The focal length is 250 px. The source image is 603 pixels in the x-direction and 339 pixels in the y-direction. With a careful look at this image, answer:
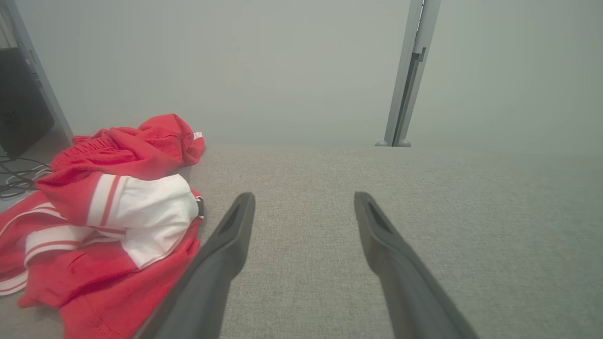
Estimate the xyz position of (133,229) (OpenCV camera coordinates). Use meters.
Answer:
(-0.141, 0.050, 0.212)

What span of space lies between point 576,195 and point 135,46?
914 mm

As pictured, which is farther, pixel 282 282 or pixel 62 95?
pixel 62 95

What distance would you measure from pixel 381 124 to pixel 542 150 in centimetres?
54.8

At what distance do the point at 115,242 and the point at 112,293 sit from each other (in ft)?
0.164

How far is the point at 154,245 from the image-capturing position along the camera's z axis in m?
0.217

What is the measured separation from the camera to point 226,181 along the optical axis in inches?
13.36

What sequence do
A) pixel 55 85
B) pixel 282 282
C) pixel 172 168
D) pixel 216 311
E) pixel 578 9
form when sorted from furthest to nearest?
pixel 55 85 > pixel 578 9 > pixel 172 168 > pixel 282 282 > pixel 216 311

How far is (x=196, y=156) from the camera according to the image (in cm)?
39.7

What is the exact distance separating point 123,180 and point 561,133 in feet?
3.594

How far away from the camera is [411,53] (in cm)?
63.5

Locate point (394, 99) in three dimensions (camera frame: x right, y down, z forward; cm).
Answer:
(26.1, -19.8, 69.7)

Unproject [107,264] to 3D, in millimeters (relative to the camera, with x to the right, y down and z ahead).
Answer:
(-156, 77, 201)

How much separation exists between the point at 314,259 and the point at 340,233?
42mm

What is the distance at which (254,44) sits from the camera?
0.618 metres

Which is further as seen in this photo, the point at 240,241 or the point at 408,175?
the point at 408,175

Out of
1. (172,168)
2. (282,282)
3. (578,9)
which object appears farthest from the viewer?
(578,9)

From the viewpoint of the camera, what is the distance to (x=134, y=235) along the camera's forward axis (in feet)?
0.703

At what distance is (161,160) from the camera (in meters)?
0.245

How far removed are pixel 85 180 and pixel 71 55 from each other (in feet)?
2.264

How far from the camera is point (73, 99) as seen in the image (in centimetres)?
69.6

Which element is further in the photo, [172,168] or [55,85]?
[55,85]

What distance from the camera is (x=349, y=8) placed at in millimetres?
573
